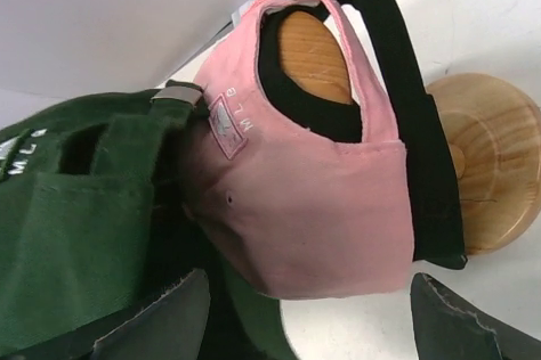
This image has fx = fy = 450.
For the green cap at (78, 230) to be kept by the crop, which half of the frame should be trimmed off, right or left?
Right.
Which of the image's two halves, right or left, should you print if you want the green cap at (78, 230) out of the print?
Right.
